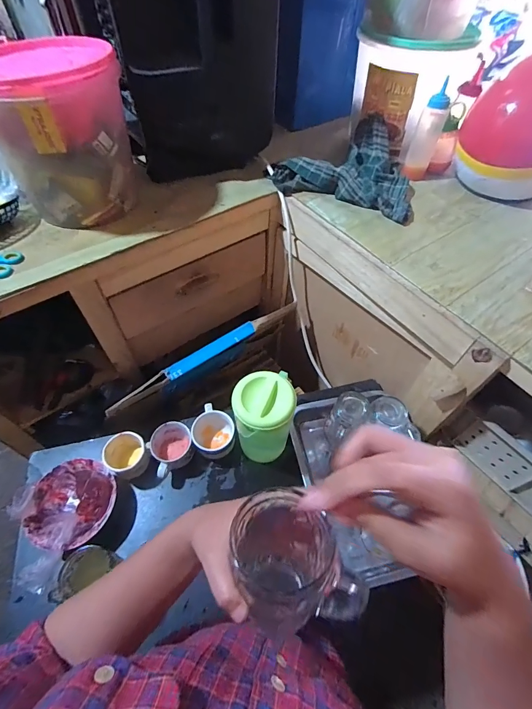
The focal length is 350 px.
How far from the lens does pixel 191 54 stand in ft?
2.062

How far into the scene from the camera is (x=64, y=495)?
679 millimetres

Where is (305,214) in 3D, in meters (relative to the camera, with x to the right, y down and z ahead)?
(0.088, -0.312, 0.770)

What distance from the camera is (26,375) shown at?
32.95 inches

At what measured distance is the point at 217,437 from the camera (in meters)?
0.756

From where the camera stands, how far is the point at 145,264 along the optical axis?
2.352 ft

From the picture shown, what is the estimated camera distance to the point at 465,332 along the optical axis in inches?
22.49

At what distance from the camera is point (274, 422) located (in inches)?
22.54

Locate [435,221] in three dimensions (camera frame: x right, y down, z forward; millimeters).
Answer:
(363, -284, 738)

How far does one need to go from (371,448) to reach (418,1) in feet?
2.900

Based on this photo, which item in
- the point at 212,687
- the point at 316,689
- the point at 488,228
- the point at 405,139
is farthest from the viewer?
the point at 405,139

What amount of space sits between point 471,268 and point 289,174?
0.442 metres

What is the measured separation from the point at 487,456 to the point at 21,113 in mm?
1045

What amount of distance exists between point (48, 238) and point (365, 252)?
619mm

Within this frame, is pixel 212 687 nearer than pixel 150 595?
Yes

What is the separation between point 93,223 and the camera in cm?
69.7

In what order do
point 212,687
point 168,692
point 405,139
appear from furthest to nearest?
point 405,139 → point 212,687 → point 168,692

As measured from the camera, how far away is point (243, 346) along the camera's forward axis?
96.1 cm

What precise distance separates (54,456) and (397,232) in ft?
2.873

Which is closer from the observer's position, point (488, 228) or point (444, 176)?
point (488, 228)

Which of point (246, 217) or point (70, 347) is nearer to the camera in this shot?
point (246, 217)

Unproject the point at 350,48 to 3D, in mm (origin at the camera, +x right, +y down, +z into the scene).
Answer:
(239, -864, 976)

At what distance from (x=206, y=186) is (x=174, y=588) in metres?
0.773
